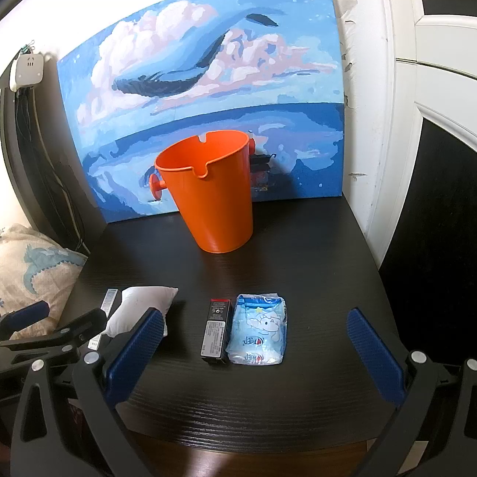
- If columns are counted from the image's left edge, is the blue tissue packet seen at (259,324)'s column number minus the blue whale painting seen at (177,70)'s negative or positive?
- positive
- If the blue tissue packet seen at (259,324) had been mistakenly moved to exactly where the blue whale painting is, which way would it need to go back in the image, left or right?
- right
